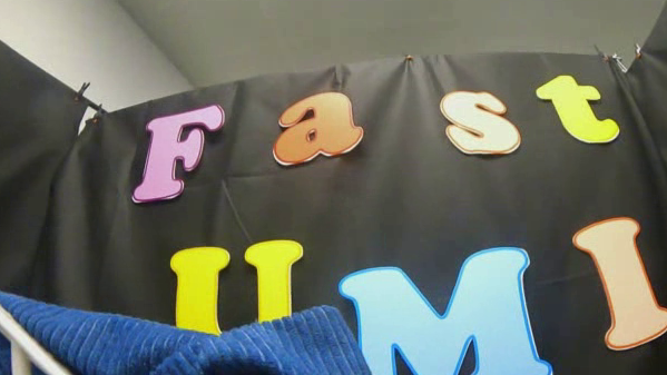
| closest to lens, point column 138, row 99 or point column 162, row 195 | Point column 162, row 195 |
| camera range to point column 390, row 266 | 65 cm |
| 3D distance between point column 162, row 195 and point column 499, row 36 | 240 cm |
